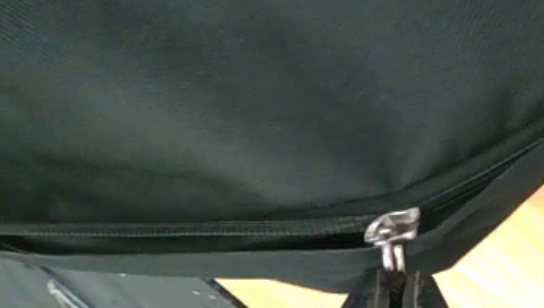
viewer distance to point (301, 112):
19.6 centimetres
Distance (point (197, 125), point (301, 112)):
3.3 centimetres
point (49, 11) camera range:
22.6 centimetres
depth of point (78, 122):
22.7 centimetres
camera range to point (197, 125):
20.9 centimetres
